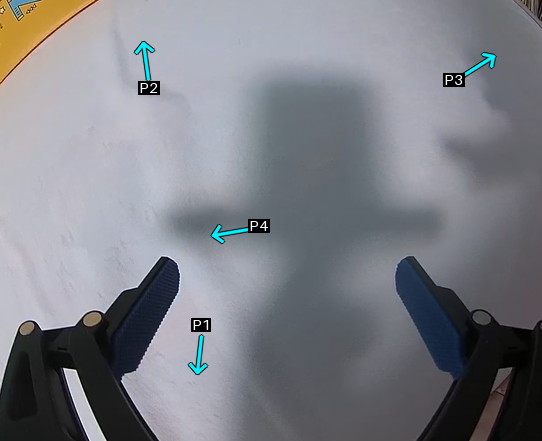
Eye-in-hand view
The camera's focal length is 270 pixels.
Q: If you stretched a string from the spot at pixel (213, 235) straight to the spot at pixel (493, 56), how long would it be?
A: 0.348 meters
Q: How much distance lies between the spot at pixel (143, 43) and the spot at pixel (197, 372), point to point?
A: 0.293 meters
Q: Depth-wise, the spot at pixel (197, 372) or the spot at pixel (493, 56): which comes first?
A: the spot at pixel (197, 372)
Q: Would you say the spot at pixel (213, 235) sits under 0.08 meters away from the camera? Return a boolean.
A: false
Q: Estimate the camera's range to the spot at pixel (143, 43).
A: 0.212 meters
